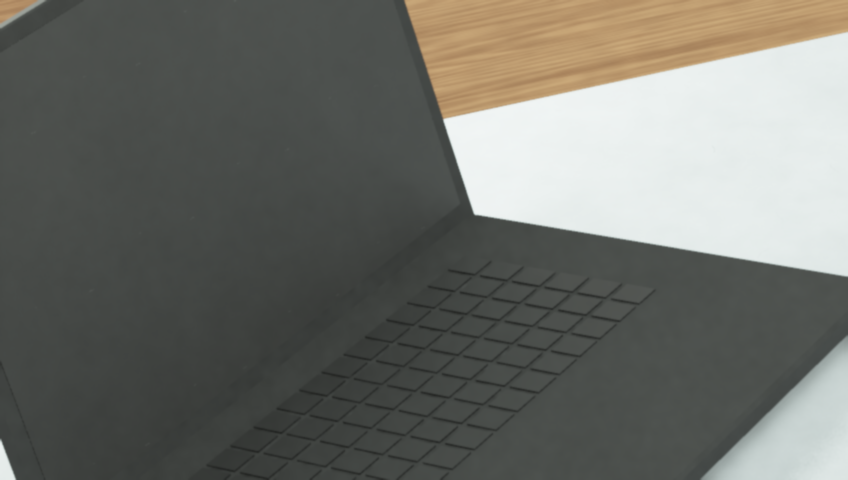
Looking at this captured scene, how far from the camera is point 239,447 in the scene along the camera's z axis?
66.71 inches

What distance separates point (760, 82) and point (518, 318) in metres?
0.314

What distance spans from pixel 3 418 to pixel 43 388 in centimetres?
2.7

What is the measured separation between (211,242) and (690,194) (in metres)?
0.301

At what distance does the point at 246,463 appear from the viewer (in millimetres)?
1682

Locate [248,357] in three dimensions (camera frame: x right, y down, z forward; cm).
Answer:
(-8.4, 5.6, 174.6)

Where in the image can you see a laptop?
[335, 273]

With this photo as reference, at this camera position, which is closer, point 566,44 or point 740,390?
point 740,390

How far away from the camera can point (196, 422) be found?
1.715m

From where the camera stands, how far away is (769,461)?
1649 mm

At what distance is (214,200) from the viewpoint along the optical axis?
173.3cm

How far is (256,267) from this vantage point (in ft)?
5.757

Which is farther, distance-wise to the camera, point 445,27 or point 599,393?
point 445,27

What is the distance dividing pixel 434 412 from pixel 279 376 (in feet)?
0.301

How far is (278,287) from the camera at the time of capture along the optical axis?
176.7cm

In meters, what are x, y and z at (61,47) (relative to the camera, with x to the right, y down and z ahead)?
(-0.164, -0.087, 1.656)

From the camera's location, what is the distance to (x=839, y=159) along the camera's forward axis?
1.926 m

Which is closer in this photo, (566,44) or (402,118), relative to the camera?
(402,118)
